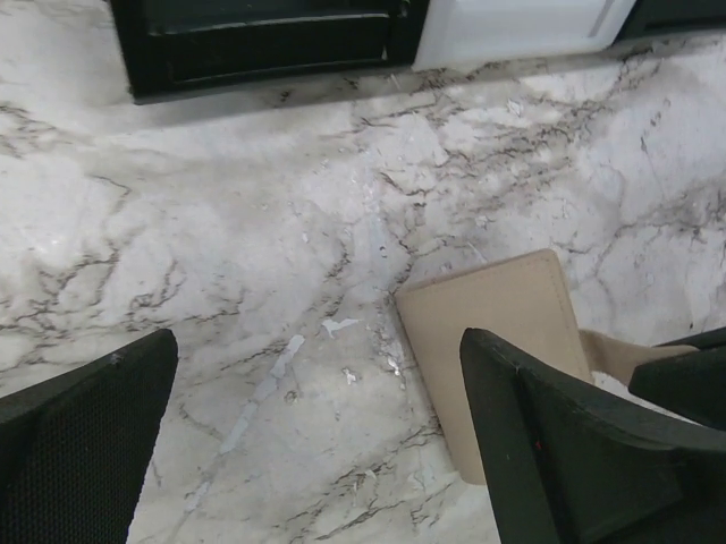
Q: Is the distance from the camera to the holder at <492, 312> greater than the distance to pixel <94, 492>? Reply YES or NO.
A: YES.
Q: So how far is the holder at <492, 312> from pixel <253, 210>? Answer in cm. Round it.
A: Approximately 12 centimetres.
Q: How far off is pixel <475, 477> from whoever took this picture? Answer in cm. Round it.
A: I'd say 26 centimetres.
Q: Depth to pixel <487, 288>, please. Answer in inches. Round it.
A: Maybe 10 inches.
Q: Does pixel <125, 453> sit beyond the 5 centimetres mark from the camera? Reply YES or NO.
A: YES.
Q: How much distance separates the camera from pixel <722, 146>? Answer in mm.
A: 344 millimetres from the camera.
